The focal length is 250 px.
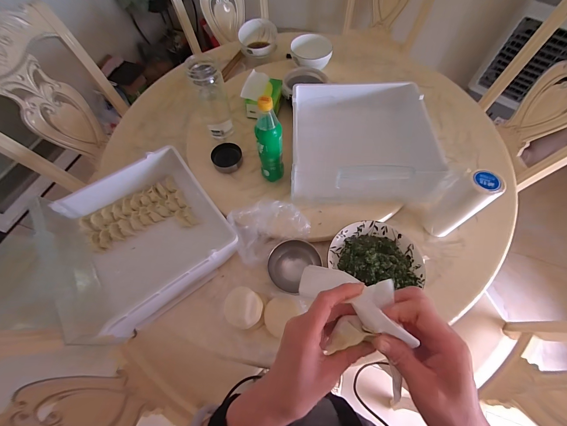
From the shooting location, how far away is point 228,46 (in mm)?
1091

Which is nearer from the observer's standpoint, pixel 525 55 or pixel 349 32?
pixel 525 55

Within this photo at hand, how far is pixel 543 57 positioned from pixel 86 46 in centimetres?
243.5

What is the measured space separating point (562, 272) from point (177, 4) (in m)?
2.06

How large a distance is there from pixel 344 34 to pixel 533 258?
4.873ft

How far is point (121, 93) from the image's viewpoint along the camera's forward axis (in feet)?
5.73

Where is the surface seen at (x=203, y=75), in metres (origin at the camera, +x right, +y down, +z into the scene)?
(-0.210, -0.360, 0.654)

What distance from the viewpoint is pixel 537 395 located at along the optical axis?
0.56 m

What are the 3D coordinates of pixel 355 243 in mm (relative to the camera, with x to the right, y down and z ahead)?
(171, 74, 599)

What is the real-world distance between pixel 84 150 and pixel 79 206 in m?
0.52

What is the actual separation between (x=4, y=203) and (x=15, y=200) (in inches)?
2.51

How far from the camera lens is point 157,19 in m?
1.67

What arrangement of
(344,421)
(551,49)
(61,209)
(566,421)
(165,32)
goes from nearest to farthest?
(344,421) → (566,421) → (61,209) → (551,49) → (165,32)

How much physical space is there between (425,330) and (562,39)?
5.217ft

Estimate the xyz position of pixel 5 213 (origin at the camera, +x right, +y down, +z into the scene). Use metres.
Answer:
(-1.976, 0.005, 1.774)

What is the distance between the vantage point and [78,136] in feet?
3.29

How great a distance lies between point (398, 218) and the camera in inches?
26.25

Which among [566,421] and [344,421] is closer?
[344,421]

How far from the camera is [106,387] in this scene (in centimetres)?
61.5

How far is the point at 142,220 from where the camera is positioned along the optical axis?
0.68 meters

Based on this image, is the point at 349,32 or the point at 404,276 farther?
the point at 349,32

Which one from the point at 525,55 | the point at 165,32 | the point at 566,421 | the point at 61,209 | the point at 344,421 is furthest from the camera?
the point at 165,32

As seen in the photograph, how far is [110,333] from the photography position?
473 millimetres
